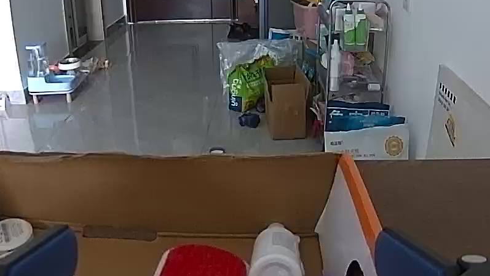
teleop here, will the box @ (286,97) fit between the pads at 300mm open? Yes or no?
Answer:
Yes.
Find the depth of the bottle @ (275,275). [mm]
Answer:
~229mm.
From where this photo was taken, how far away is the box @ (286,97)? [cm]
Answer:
~209.7cm.
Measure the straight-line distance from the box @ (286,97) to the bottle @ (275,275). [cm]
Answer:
~189.4cm.
